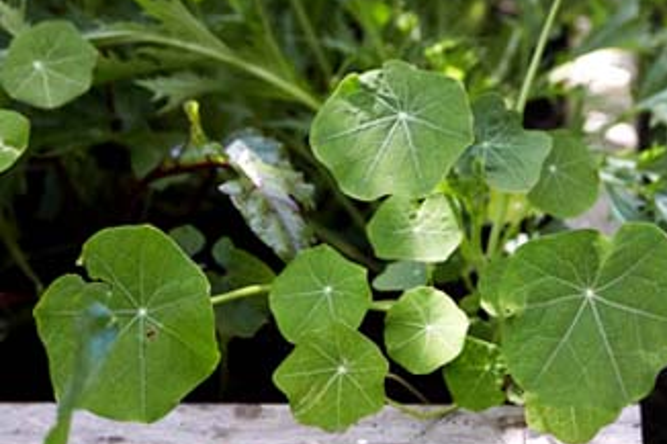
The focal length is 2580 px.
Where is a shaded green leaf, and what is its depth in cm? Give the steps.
Pixel: (391, 131)
Edge pixels: (316, 152), (469, 109)
Apparent size = sqrt((469 - 316)^2 + (152 - 109)^2) = 159 px
True size: about 5.4 cm
Depth = focal length * true size / apparent size = 2580 * 5.4 / 159 = 87.6 cm
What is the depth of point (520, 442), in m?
0.857
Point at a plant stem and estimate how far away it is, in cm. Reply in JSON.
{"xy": [524, 103], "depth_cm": 97.4}
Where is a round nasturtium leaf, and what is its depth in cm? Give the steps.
Pixel: (142, 322)
Edge pixels: (123, 226), (146, 420)
Apparent size = sqrt((146 - 123)^2 + (420 - 226)^2) = 195 px
True size: about 6.4 cm
Depth = focal length * true size / apparent size = 2580 * 6.4 / 195 = 84.7 cm
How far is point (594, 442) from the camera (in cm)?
85.2
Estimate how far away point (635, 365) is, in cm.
82.9
